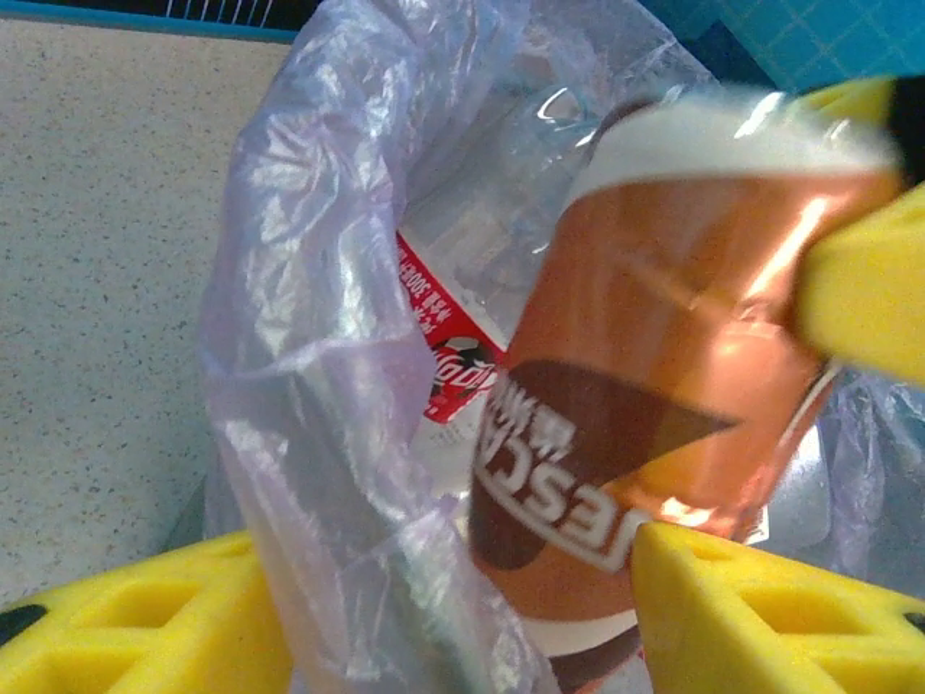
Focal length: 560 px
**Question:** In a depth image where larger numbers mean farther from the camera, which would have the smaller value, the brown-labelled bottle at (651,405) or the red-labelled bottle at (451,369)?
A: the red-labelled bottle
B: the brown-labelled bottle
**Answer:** B

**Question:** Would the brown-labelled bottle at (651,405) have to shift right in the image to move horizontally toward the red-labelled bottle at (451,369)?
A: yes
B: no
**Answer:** B

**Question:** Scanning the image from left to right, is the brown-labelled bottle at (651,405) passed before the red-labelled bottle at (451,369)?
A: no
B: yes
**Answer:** A

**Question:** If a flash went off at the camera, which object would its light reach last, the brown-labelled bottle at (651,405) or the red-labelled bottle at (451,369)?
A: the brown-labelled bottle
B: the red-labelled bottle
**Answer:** B

